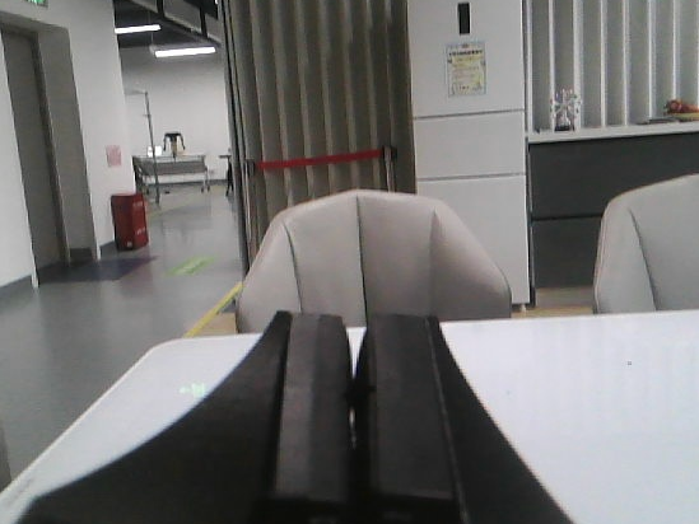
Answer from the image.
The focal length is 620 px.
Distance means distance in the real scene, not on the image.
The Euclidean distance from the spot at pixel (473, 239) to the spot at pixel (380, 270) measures 7.4 inches.
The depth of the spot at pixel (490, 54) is 123.2 inches.
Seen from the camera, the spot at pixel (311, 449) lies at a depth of 3.2 inches.
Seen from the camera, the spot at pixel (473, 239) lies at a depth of 45.9 inches.
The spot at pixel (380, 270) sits 47.8 inches from the camera.
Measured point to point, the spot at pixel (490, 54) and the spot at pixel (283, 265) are 94.4 inches apart.
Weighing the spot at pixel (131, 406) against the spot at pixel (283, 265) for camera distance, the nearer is the spot at pixel (131, 406).
